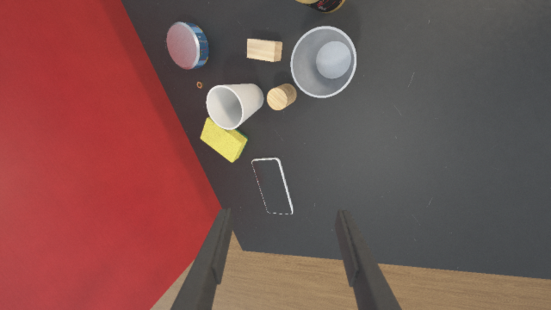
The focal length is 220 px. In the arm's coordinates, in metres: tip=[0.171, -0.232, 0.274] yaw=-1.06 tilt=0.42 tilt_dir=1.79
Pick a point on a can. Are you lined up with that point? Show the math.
Can: pixel (188, 45)
Spot straight below the gripper: (351, 101)
Offset right in the picture ~ -0.317 m
Offset up in the picture ~ 0.089 m
Picture right, in the arm's axes = (cos(yaw), sin(yaw)) = (cos(-1.06), sin(-1.06)) = (0.489, -0.872)
Picture up, in the arm's axes = (-sin(yaw), cos(yaw)) = (0.872, 0.489)
Move = offset right * picture right + offset up * picture up = -0.317 * (0.489, -0.872) + 0.089 * (0.872, 0.489) = (-0.077, 0.320) m
Target = tip + move = (0.171, -0.232) + (-0.077, 0.320) = (0.094, 0.088) m
Length of the move = sqrt((-0.077)**2 + 0.320**2) = 0.329 m
Lined up (within 0.02 m)? 0.329 >= 0.02, so no
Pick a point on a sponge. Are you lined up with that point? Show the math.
Sponge: pixel (224, 139)
Spot straight below the gripper: (351, 101)
Offset right in the picture ~ -0.257 m
Offset up in the picture ~ -0.102 m
Picture right, in the arm's axes = (cos(yaw), sin(yaw)) = (cos(-1.06), sin(-1.06)) = (0.489, -0.872)
Picture up, in the arm's axes = (-sin(yaw), cos(yaw)) = (0.872, 0.489)
Move = offset right * picture right + offset up * picture up = -0.257 * (0.489, -0.872) + (-0.102) * (0.872, 0.489) = (-0.215, 0.174) m
Target = tip + move = (0.171, -0.232) + (-0.215, 0.174) = (-0.044, -0.058) m
Length of the move = sqrt((-0.215)**2 + 0.174**2) = 0.277 m
Lined up (within 0.02 m)? 0.277 >= 0.02, so no
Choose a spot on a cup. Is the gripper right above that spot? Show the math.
Cup: pixel (323, 61)
Spot straight below the gripper: (351, 101)
Offset right in the picture ~ -0.055 m
Offset up in the picture ~ 0.063 m
Picture right, in the arm's axes = (cos(yaw), sin(yaw)) = (cos(-1.06), sin(-1.06)) = (0.489, -0.872)
Picture up, in the arm's axes = (-sin(yaw), cos(yaw)) = (0.872, 0.489)
Move = offset right * picture right + offset up * picture up = -0.055 * (0.489, -0.872) + 0.063 * (0.872, 0.489) = (0.028, 0.079) m
Target = tip + move = (0.171, -0.232) + (0.028, 0.079) = (0.199, -0.153) m
Length of the move = sqrt(0.028**2 + 0.079**2) = 0.084 m
Lined up (within 0.02 m)? 0.084 >= 0.02, so no
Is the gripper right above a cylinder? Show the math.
Cylinder: pixel (281, 96)
Spot straight below the gripper: (351, 101)
Offset right in the picture ~ -0.111 m
Offset up in the picture ~ 0.009 m
Picture right, in the arm's axes = (cos(yaw), sin(yaw)) = (cos(-1.06), sin(-1.06)) = (0.489, -0.872)
Picture up, in the arm's axes = (-sin(yaw), cos(yaw)) = (0.872, 0.489)
Move = offset right * picture right + offset up * picture up = -0.111 * (0.489, -0.872) + 0.009 * (0.872, 0.489) = (-0.046, 0.101) m
Target = tip + move = (0.171, -0.232) + (-0.046, 0.101) = (0.125, -0.131) m
Length of the move = sqrt((-0.046)**2 + 0.101**2) = 0.111 m
Lined up (within 0.02 m)? 0.111 >= 0.02, so no
